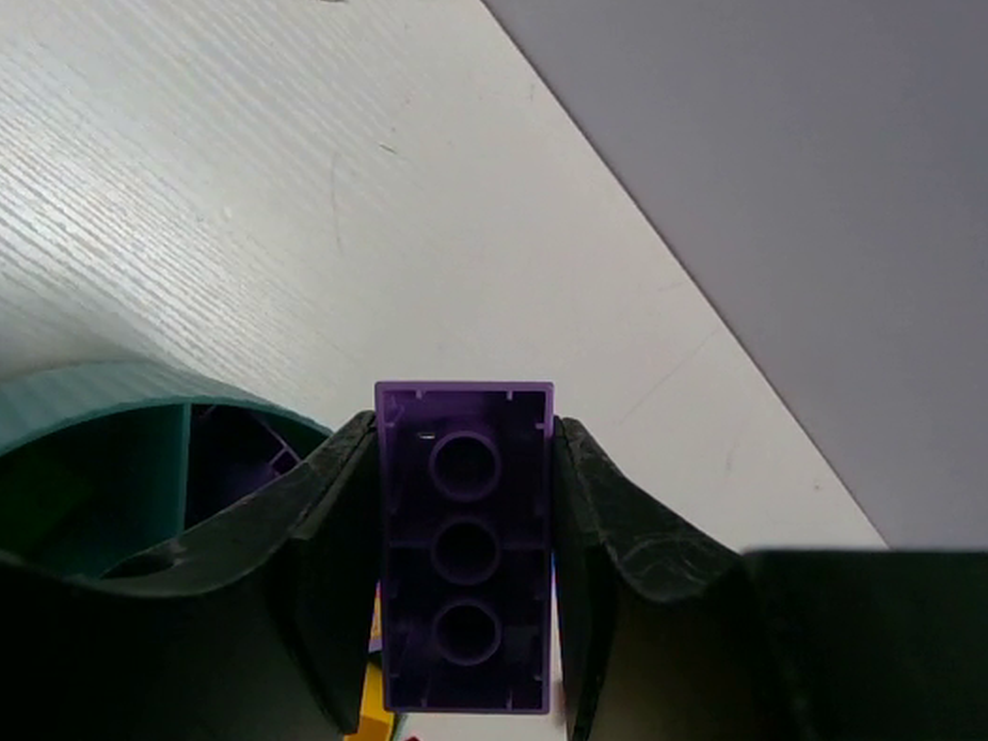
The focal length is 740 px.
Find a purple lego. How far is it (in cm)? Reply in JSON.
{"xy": [465, 585], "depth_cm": 13.6}
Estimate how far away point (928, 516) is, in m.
0.577
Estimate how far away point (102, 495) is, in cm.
20.2
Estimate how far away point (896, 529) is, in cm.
63.8
